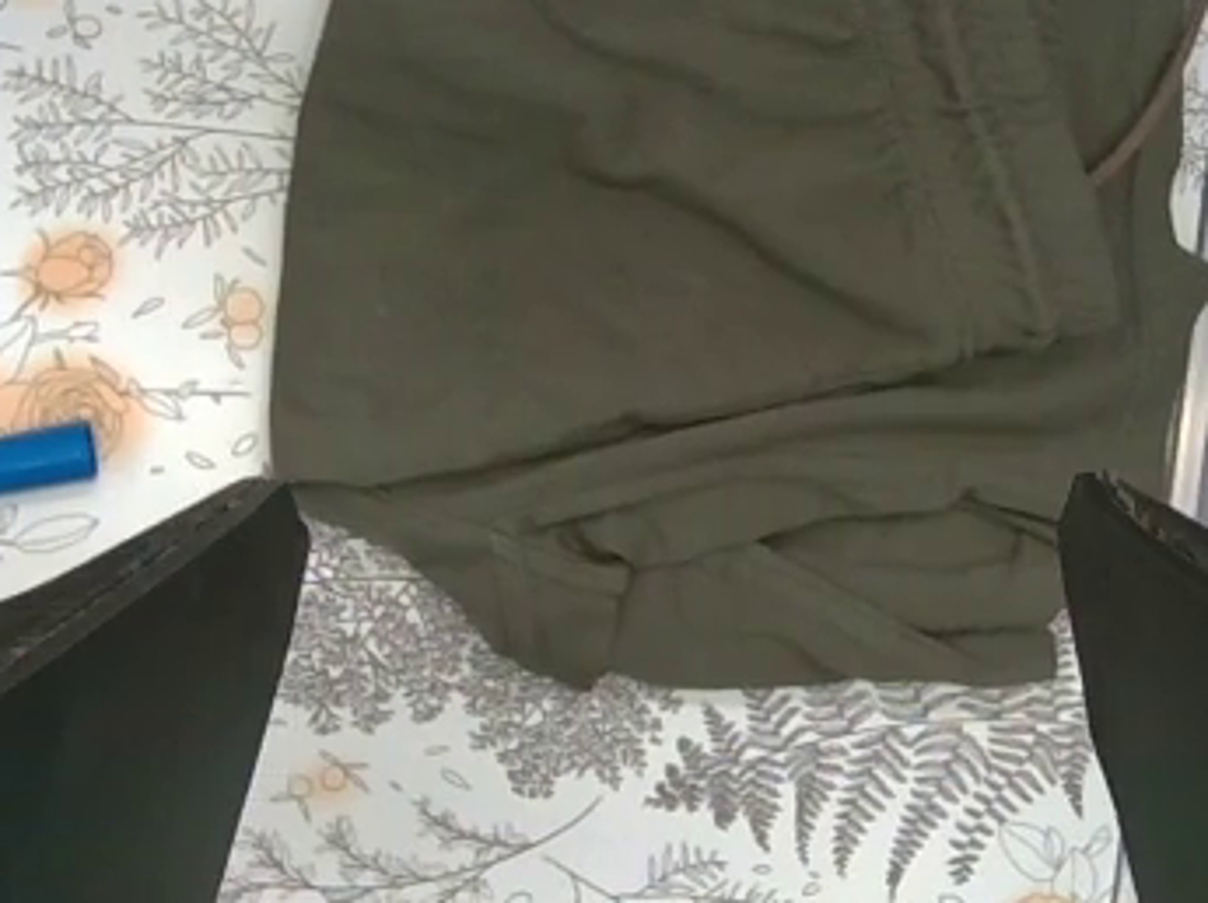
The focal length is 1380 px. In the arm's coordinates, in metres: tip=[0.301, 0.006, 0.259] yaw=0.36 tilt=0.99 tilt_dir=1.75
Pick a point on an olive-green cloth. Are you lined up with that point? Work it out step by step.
Olive-green cloth: at (716, 313)
Going straight down, the gripper lands at: (466, 481)
Error right in the image ≈ 0.069 m
Error up in the image ≈ 0.047 m
Image right, in the arm's axes = (cos(yaw), sin(yaw)) = (cos(0.36), sin(0.36)) = (0.936, 0.352)
Image up, in the arm's axes = (-sin(yaw), cos(yaw)) = (-0.352, 0.936)
Move = error right × image right + error up × image up = 0.069 × (0.936, 0.352) + 0.047 × (-0.352, 0.936) = (0.048, 0.068) m
Goal = tip + move = (0.301, 0.006) + (0.048, 0.068) = (0.349, 0.074) m
Length of the move = √(0.048² + 0.068²) = 0.083 m
Lined up (within 0.02 m)? 0.083 ≥ 0.02, so no
